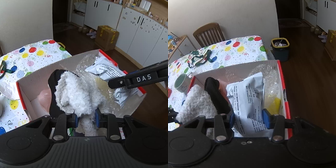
[request] Guess how far point (69, 29) is from the lens. (Unit: centimeters)
[reply] It's roughly 232.9 cm from the lens.
[request] Guess how far point (26, 120) is from the lens. (Unit: centimeters)
[reply] It's roughly 24.8 cm from the lens.
[request] Guess how far the red-and-white cardboard box at (41, 76) is from the lens. (Unit: centimeters)
[reply] It's roughly 25.1 cm from the lens.
[request] Guess how far point (51, 23) is from the lens. (Unit: centimeters)
[reply] It's roughly 106.4 cm from the lens.
[request] Guess how far the bag at (108, 72) is from the lens. (Unit: centimeters)
[reply] It's roughly 18.9 cm from the lens.
[request] Guess how far the fluffy white slipper at (75, 95) is from the lens. (Unit: centimeters)
[reply] It's roughly 11.7 cm from the lens.
